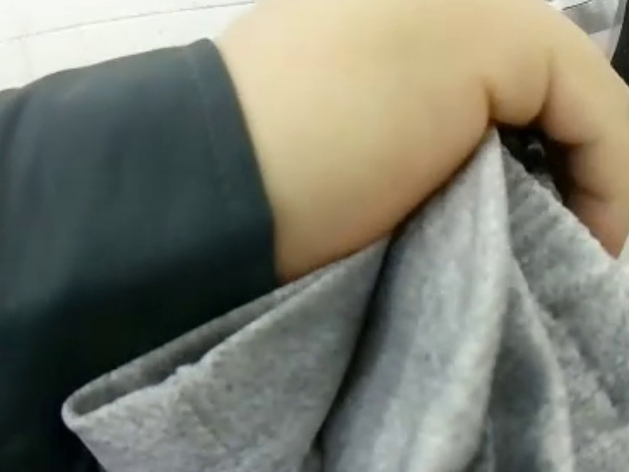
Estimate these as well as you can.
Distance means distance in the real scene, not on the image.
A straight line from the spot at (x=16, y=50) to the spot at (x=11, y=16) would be 112 mm long.
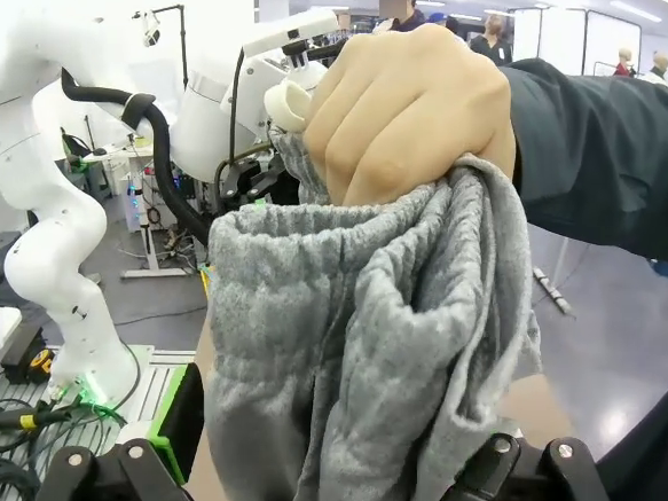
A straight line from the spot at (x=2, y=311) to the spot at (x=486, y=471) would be 1193 mm long.
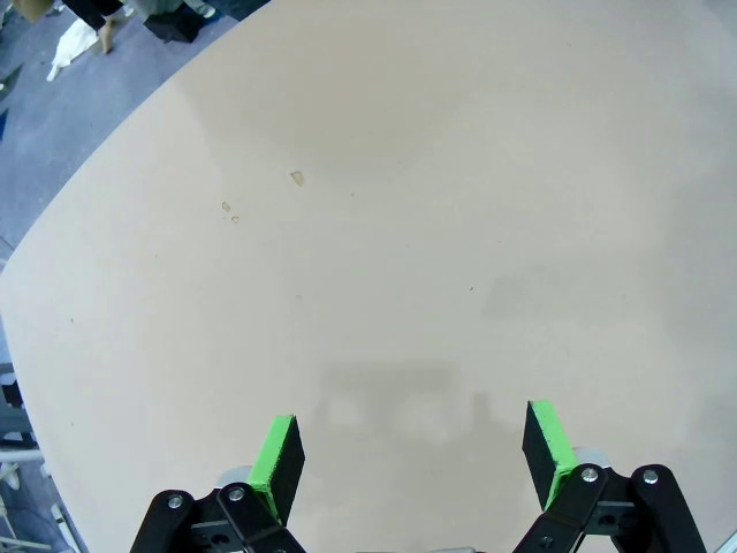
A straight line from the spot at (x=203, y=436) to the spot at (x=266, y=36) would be 317 mm long.
